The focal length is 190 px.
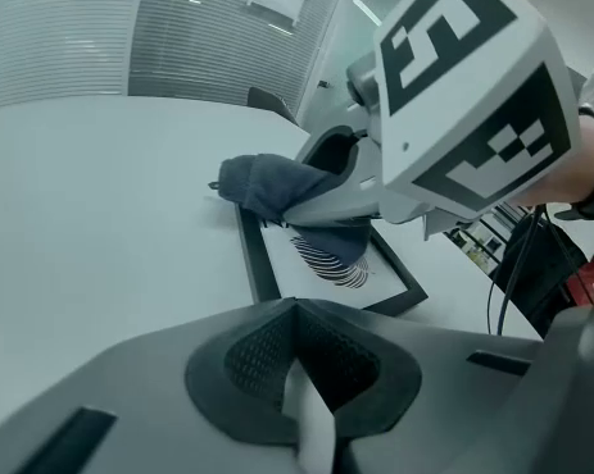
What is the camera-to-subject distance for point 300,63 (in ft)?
3.12

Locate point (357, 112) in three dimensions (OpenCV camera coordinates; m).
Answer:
(0.044, -0.088, 0.118)

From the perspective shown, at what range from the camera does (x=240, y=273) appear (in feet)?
0.44

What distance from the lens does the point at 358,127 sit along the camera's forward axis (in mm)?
116

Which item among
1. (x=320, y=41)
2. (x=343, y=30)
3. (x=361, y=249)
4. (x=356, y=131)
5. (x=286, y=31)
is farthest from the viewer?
(x=343, y=30)

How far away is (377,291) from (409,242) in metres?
0.13

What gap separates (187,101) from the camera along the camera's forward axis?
425mm

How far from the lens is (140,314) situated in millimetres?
89

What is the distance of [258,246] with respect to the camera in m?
0.15

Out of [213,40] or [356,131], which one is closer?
[356,131]

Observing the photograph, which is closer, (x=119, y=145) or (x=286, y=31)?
(x=119, y=145)

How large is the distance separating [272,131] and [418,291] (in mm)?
432

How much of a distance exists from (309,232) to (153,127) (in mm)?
317

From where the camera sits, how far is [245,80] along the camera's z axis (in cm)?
87.3

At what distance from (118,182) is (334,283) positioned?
0.22m

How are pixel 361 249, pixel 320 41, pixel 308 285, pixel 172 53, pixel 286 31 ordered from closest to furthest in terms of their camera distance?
pixel 308 285 < pixel 361 249 < pixel 172 53 < pixel 286 31 < pixel 320 41

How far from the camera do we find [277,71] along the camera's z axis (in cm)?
92.3

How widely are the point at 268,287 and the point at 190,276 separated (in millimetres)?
52

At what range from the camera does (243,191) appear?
0.476 ft

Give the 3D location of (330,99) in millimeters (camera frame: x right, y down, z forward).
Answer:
(401, -1580, 1886)

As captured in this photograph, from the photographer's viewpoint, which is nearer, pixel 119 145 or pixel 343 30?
pixel 119 145

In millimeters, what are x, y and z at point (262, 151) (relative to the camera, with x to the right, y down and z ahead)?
(-59, -144, 305)

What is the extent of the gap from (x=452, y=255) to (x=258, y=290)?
312 millimetres
